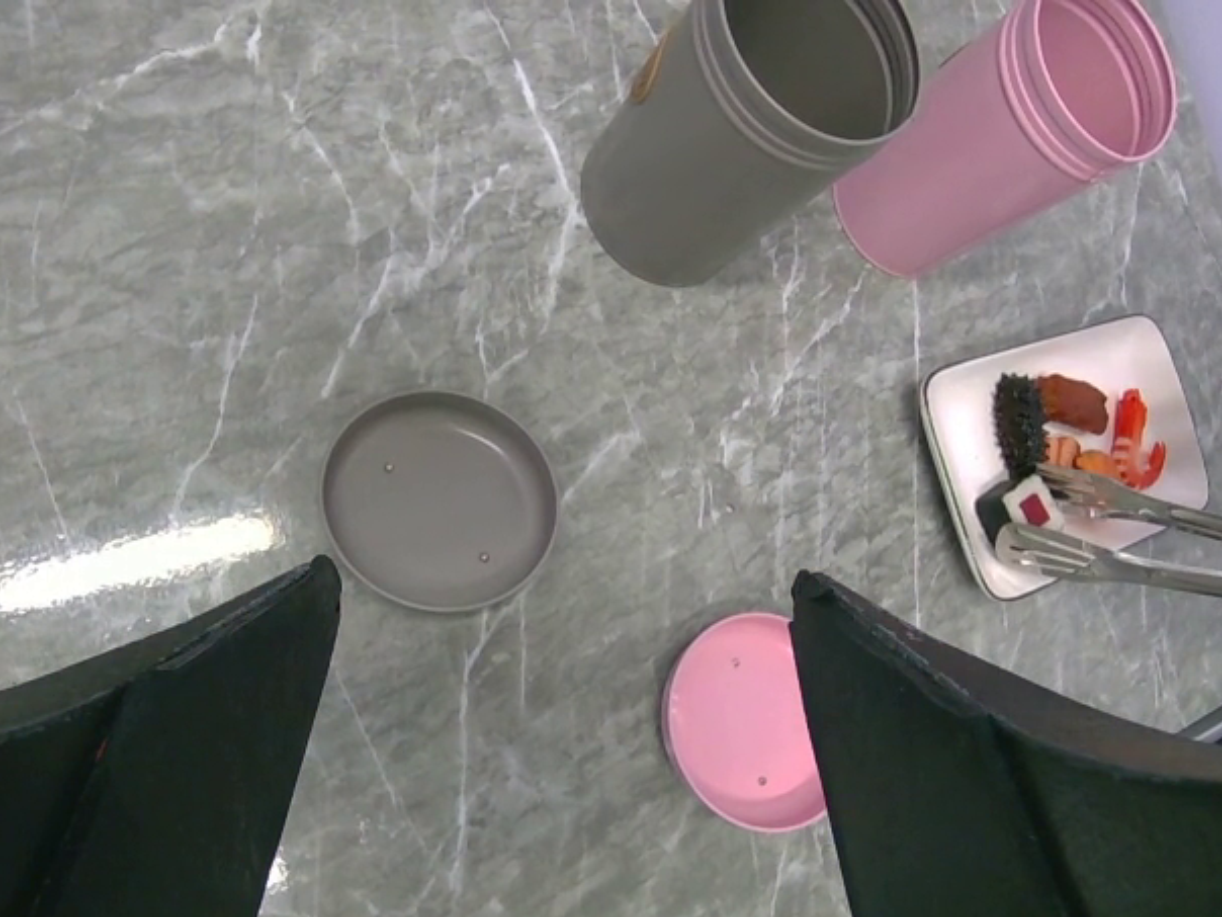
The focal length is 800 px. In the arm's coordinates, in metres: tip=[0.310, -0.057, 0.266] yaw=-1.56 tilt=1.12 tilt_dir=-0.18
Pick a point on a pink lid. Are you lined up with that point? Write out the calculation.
Pink lid: pixel (739, 743)
Spot straight below the gripper: (391, 623)
Error right in the image: about 0.188 m
Error up in the image: about -0.059 m
Image right, in the arm's axes = (cos(yaw), sin(yaw)) = (cos(-1.56), sin(-1.56)) = (0.011, -1.000)
Image up, in the arm's axes = (-sin(yaw), cos(yaw)) = (1.000, 0.011)
Move = error right * image right + error up * image up = 0.188 * (0.011, -1.000) + (-0.059) * (1.000, 0.011) = (-0.057, -0.189) m
Target = tip + move = (0.310, -0.057) + (-0.057, -0.189) = (0.253, -0.246) m
Length of the move = sqrt((-0.057)^2 + (-0.189)^2) = 0.197 m
Lined up (within 0.02 m)? 0.197 >= 0.02, so no
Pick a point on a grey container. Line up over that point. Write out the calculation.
Grey container: pixel (761, 100)
Spot straight below the gripper: (391, 623)
Error right in the image: about 0.111 m
Error up in the image: about 0.206 m
Image right, in the arm's axes = (cos(yaw), sin(yaw)) = (cos(-1.56), sin(-1.56)) = (0.011, -1.000)
Image up, in the arm's axes = (-sin(yaw), cos(yaw)) = (1.000, 0.011)
Move = error right * image right + error up * image up = 0.111 * (0.011, -1.000) + 0.206 * (1.000, 0.011) = (0.207, -0.109) m
Target = tip + move = (0.310, -0.057) + (0.207, -0.109) = (0.517, -0.166) m
Length of the move = sqrt(0.207^2 + (-0.109)^2) = 0.234 m
Lined up before moving (within 0.02 m)? 0.234 >= 0.02, so no
